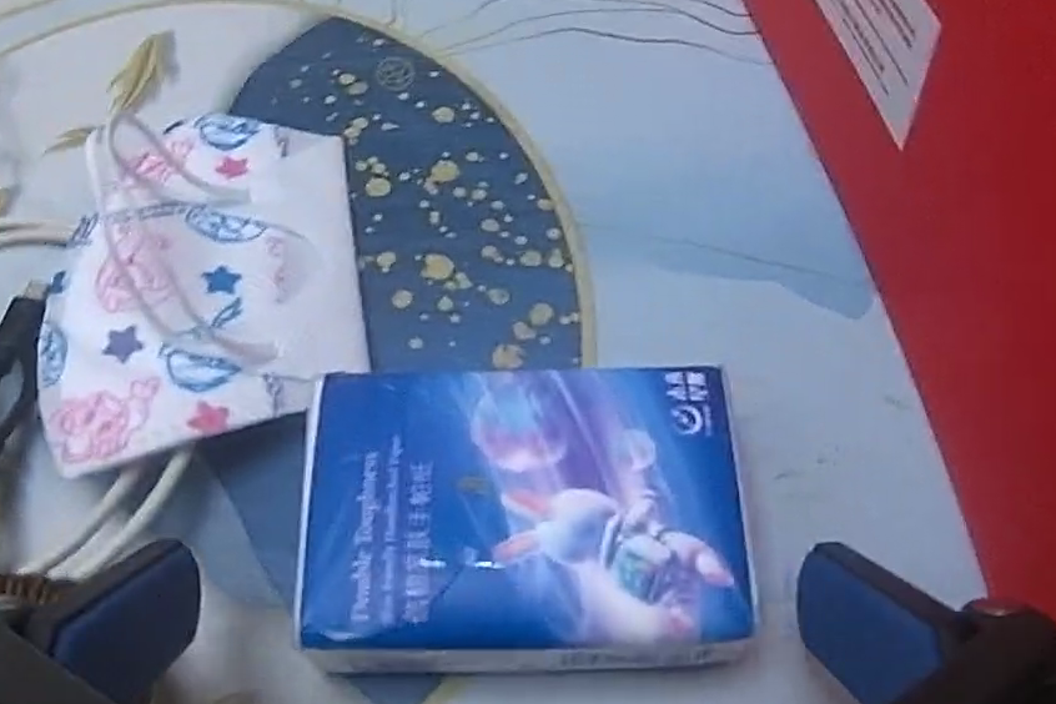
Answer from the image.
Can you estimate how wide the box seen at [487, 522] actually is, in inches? 1.9in
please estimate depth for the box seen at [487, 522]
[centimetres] 13.6cm
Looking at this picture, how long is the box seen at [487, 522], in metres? 0.068m
